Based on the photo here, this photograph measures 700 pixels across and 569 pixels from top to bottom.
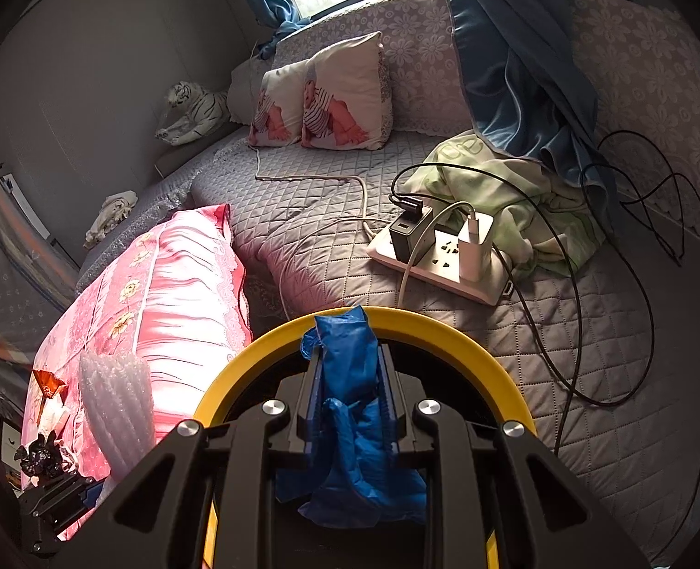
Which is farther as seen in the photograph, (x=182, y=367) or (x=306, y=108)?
(x=306, y=108)

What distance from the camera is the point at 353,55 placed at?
61.9 centimetres

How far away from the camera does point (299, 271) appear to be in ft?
1.536

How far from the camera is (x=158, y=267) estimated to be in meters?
0.386

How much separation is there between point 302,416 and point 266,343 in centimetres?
17.9

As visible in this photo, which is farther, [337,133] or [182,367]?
[337,133]

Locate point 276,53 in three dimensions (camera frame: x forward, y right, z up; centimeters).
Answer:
(109.5, -39.4, 122.3)

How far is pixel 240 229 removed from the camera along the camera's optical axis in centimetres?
62.6

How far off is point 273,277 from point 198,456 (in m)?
0.521

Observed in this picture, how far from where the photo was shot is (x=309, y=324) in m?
0.246

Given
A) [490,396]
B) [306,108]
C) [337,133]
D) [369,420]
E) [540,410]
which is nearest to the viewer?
[369,420]

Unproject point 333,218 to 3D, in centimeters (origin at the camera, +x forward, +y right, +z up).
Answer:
(51.1, -3.0, 12.2)

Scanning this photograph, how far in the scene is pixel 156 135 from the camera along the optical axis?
1.482 meters

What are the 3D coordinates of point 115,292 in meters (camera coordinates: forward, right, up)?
(0.369, -0.409, -0.016)

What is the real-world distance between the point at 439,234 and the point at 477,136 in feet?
0.805

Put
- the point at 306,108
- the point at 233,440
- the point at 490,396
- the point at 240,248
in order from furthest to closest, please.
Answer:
the point at 306,108
the point at 240,248
the point at 490,396
the point at 233,440

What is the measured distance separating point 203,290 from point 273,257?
0.181 m

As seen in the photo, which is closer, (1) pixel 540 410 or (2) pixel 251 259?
(1) pixel 540 410

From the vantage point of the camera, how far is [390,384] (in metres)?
0.091

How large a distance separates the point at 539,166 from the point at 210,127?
2.121 m

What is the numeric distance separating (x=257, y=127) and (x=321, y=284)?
3.321ft

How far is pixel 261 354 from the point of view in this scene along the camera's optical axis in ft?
0.788

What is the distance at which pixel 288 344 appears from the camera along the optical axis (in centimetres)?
24.4
